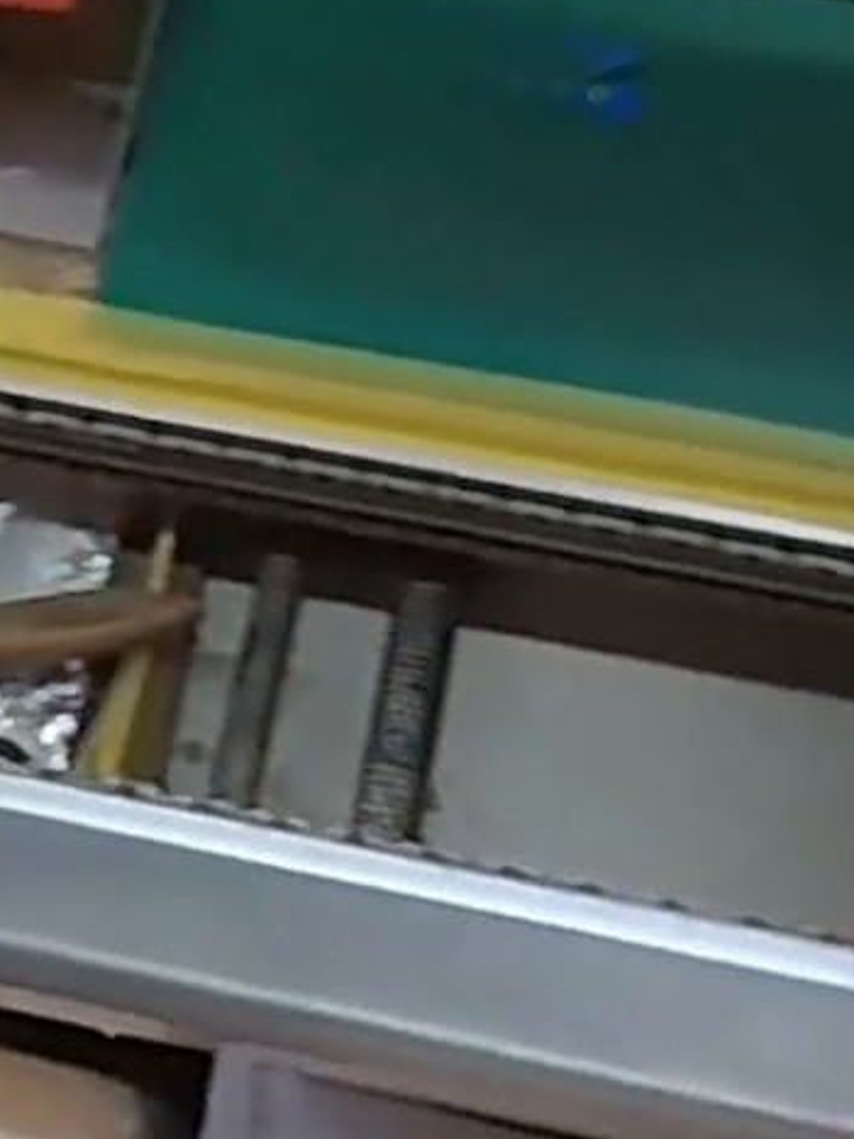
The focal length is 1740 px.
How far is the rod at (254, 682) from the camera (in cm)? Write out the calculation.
Edge pixels: (285, 556), (229, 806)
Actual size ≈ 7.7 cm
Apparent size = sqrt((285 - 229)^2 + (806 - 556)^2) = 256 px
Depth = focal length * actual size / apparent size = 1740 * 7.7 / 256 = 52.3 cm
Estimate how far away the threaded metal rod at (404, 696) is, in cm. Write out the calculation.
Edge pixels: (431, 581), (383, 846)
Actual size ≈ 7.9 cm
Apparent size = sqrt((431 - 383)^2 + (846 - 581)^2) = 269 px
Depth = focal length * actual size / apparent size = 1740 * 7.9 / 269 = 51.1 cm
